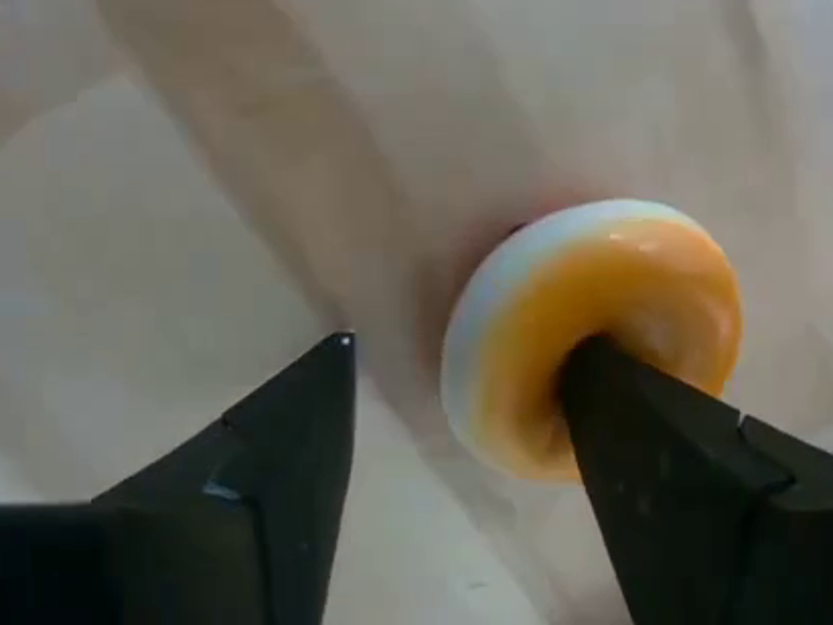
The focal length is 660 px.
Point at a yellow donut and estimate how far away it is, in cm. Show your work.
Pixel: (615, 270)
Edge pixels: (449, 415), (721, 250)
Size in pixels = √((721 - 449)² + (415 - 250)²) = 318 px
Actual size ≈ 5.1 cm
Distance = focal length · actual size / size in pixels = 660 · 5.1 / 318 = 10.6 cm
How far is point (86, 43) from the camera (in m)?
0.083
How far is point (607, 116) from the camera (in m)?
0.105
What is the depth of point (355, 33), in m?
0.090
